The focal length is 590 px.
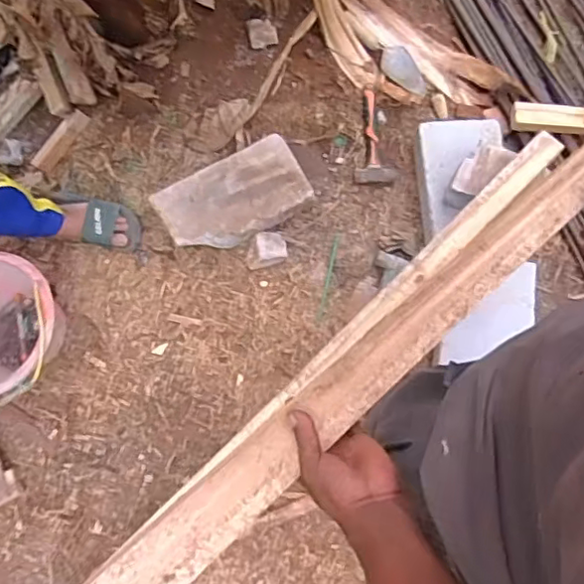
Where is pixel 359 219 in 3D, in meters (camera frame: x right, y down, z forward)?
(0.178, -0.192, 1.513)

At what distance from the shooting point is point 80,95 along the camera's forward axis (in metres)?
1.53

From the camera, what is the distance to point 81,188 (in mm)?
1595

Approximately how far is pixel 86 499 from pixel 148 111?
3.111 feet

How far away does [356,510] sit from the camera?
0.54m

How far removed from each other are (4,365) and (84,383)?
20.7cm

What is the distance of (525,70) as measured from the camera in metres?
1.53

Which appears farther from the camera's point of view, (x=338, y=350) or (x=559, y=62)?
(x=559, y=62)

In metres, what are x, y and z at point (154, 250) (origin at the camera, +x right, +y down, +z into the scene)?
(-0.356, -0.114, 1.547)

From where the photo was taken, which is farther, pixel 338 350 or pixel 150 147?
pixel 150 147

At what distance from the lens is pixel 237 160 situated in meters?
1.49

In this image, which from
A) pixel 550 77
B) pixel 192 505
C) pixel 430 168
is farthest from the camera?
pixel 550 77

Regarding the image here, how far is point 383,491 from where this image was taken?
547mm

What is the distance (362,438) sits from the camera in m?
0.61

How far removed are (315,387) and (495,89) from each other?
119.8 cm

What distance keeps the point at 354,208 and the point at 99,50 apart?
72.7cm

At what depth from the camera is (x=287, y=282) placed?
1.49 m

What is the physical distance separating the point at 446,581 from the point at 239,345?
41.24 inches

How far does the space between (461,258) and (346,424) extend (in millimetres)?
239

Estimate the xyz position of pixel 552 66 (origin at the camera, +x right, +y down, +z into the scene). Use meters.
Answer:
(0.737, -0.637, 1.547)

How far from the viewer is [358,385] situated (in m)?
0.62

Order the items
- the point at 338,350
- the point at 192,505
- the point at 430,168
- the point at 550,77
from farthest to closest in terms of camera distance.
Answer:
the point at 550,77
the point at 430,168
the point at 338,350
the point at 192,505
